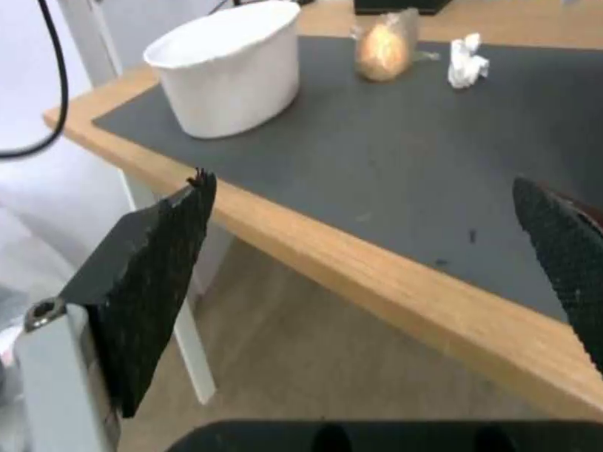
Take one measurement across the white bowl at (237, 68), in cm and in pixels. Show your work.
Actual size ≈ 18.6 cm
Opposite edges: (167, 95), (297, 46)
Size in the image = sqrt((297 - 167)^2 + (95 - 46)^2) = 139 px
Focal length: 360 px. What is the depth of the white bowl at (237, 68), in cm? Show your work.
Distance from the camera = focal length * actual size / size in the image = 360 * 18.6 / 139 = 48.2 cm
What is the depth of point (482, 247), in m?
0.291
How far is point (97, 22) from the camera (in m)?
1.015
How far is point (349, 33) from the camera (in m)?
0.751
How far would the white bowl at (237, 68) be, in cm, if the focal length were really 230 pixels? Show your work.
Distance from the camera = focal length * actual size / size in the image = 230 * 18.6 / 139 = 30.8 cm
